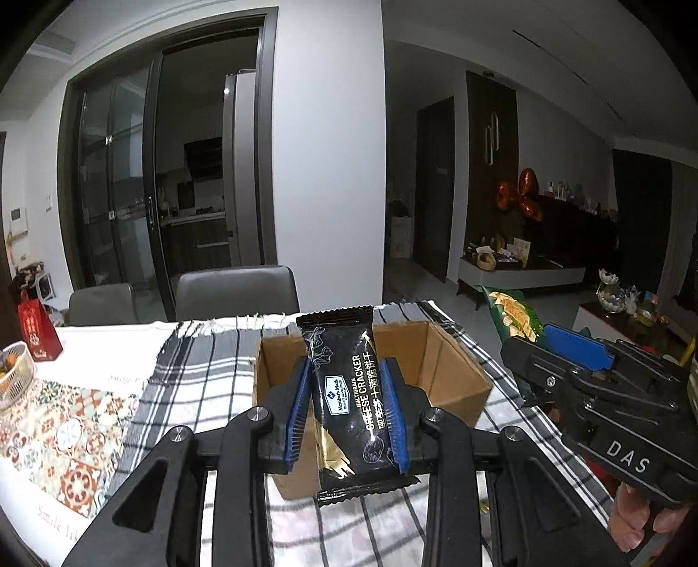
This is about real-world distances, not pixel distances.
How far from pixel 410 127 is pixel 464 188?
4.769 feet

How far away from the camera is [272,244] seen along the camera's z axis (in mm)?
1362

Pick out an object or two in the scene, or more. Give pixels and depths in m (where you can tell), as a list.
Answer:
- red gift bag (39, 332)
- open cardboard box (441, 362): 0.333 m
- white basket (15, 371)
- plaid cloth (196, 375): 0.454 m
- black cheese cracker pack (349, 393): 0.111 m

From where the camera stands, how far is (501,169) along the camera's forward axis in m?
2.09

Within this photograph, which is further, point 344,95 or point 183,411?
point 344,95

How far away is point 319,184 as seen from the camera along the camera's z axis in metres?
1.28

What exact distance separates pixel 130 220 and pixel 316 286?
4.146 ft

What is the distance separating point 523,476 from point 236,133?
169.0 cm

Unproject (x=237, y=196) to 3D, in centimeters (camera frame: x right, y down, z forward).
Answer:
(-62.9, -58.5, 139.6)

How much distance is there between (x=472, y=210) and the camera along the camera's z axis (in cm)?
225.6

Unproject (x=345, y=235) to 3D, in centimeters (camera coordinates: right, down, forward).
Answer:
(0.0, -32.8, 141.3)

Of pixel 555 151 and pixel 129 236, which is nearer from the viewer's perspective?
pixel 129 236

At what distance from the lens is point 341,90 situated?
1076mm

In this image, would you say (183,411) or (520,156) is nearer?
(183,411)

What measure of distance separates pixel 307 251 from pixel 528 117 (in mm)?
2804

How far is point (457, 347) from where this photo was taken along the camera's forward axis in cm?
29.7

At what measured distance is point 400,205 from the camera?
3.50 meters

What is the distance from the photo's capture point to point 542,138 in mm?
2012
